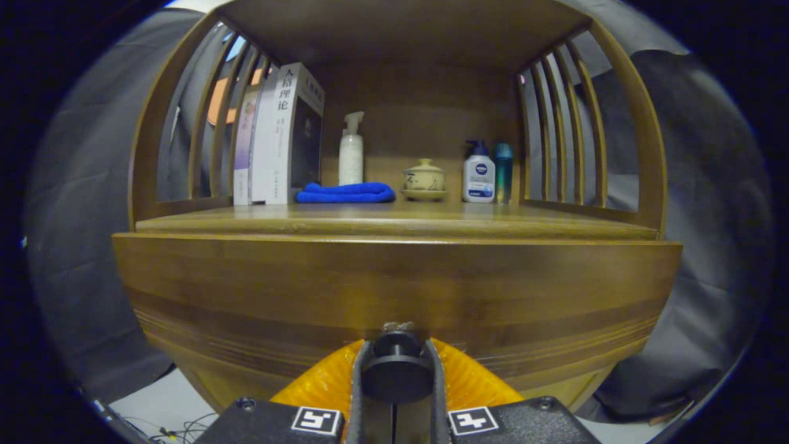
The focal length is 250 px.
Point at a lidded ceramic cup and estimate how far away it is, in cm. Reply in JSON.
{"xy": [424, 178], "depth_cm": 42.2}
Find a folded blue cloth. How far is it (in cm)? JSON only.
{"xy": [346, 192], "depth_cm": 35.3}
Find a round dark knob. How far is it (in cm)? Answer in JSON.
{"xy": [396, 367], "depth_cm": 10.4}
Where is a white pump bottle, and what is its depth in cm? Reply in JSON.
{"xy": [351, 150], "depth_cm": 43.5}
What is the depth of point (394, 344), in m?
0.128
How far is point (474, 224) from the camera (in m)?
0.150
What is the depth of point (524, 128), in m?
0.444
